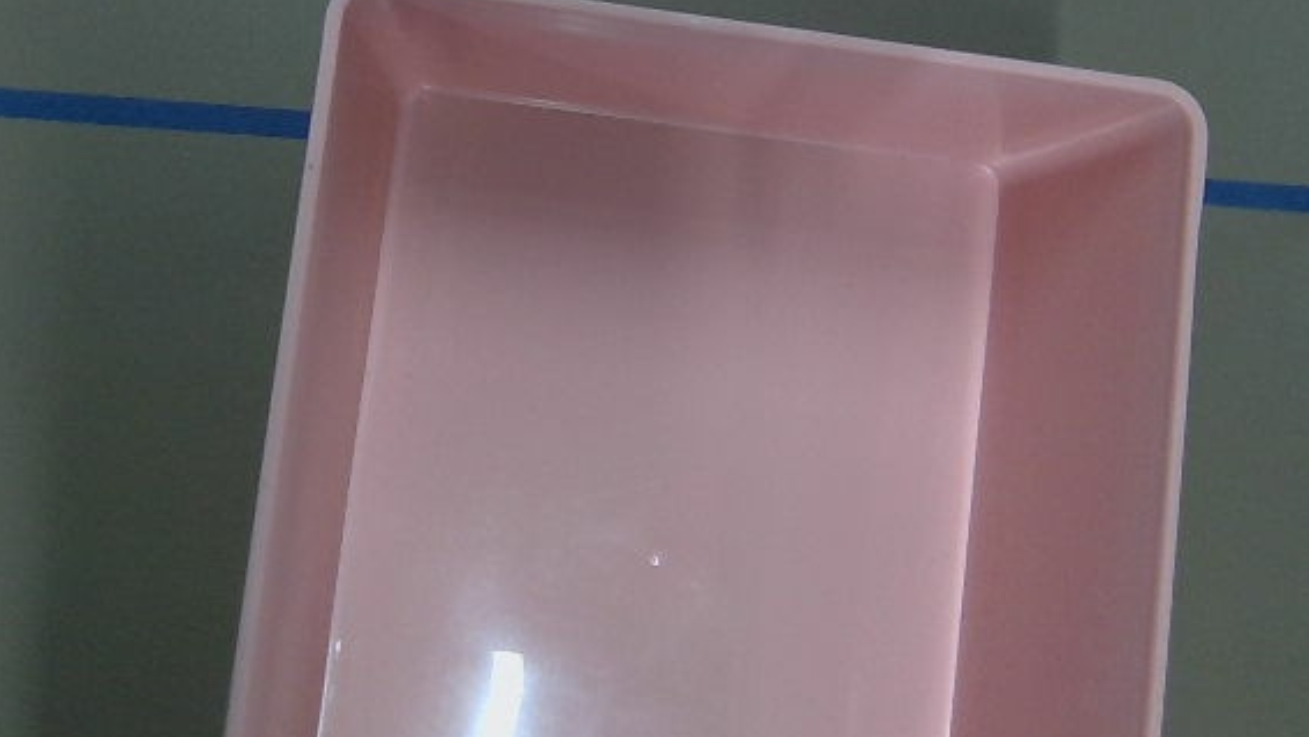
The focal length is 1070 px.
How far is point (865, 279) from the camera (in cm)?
39.0
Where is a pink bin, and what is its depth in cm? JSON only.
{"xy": [726, 413], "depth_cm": 38.3}
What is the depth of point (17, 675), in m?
0.362
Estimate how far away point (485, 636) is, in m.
0.372
